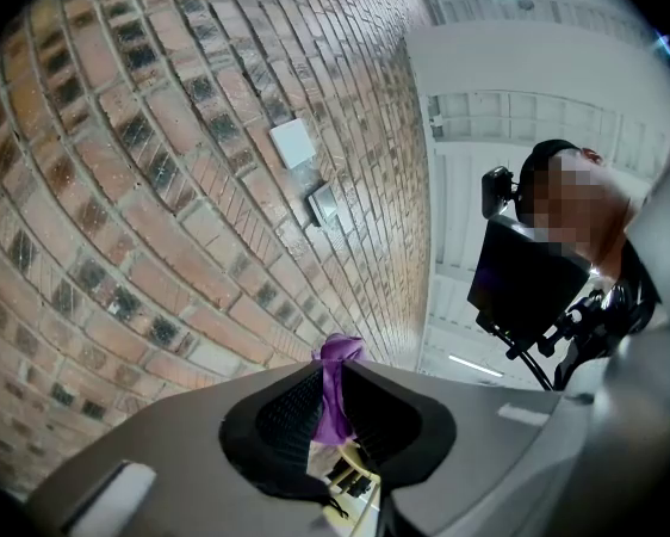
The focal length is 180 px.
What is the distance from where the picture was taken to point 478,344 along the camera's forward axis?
2.49 m

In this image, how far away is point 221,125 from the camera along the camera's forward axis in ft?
0.72

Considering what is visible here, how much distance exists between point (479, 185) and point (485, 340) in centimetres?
251.8

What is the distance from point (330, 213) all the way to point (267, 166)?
20.0 cm

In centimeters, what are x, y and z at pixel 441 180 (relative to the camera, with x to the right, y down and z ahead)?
(99.1, -79.9, 143.4)

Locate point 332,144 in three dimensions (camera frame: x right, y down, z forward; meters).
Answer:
(-0.005, -0.325, 0.416)

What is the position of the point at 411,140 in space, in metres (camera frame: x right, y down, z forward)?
(0.417, -0.677, 0.798)

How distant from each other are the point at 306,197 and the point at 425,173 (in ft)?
3.40

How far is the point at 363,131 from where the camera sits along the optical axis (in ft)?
1.62

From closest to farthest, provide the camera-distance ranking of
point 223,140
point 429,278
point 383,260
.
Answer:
point 223,140, point 383,260, point 429,278

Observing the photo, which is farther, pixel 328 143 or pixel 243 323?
pixel 328 143

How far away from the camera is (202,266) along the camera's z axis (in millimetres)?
264

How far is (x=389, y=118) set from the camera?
0.59 m

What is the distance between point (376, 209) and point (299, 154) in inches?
15.16

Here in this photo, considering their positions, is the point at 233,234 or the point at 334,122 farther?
the point at 334,122

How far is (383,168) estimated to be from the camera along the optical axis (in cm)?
63.7

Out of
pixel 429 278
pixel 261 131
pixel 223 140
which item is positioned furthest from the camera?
pixel 429 278

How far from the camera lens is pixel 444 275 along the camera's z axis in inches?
82.37

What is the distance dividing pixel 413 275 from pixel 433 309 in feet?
6.39

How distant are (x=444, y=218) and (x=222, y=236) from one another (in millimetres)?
2004

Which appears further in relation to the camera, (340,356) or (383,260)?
(383,260)

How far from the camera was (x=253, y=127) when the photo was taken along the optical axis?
0.26 m

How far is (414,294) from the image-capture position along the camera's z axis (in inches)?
58.13
